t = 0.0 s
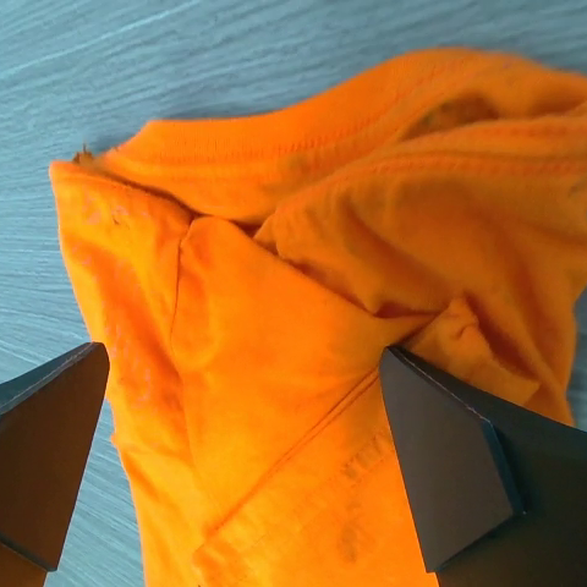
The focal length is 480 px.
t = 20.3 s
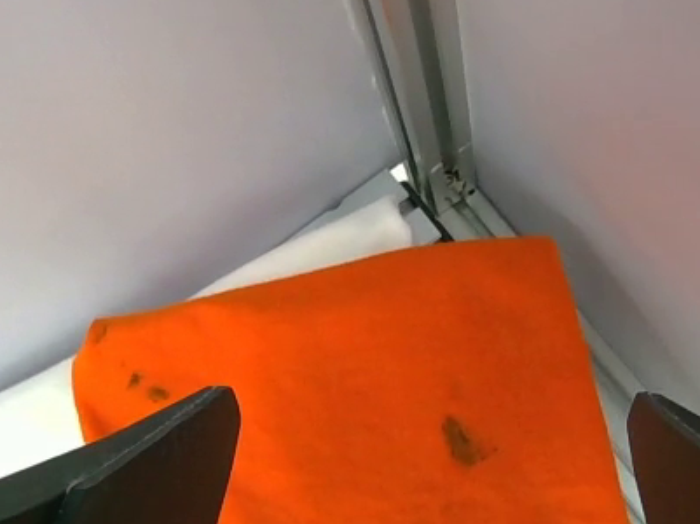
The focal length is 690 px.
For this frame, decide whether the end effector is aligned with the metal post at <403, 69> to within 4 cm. yes
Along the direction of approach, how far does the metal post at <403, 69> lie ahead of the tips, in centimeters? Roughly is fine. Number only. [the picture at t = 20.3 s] 17
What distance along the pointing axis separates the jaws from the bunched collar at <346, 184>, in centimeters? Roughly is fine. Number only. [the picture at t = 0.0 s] 2
